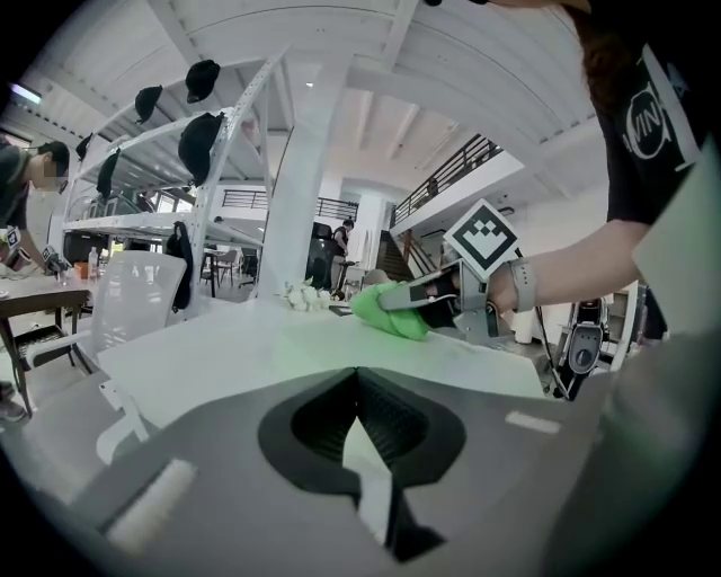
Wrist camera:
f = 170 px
The cloth at (406, 325) lies at a distance from the sheet at (259, 355) of about 23.3cm.
By my estimate, the cloth at (406, 325) is 23.6cm from the camera.
Looking at point (260, 286) and the sheet at (259, 355), the one further back is point (260, 286).
Point (375, 221) is farther from the camera than point (243, 383) by 288.9cm.
The estimated distance from point (469, 253) to point (316, 311) is 52.0cm.
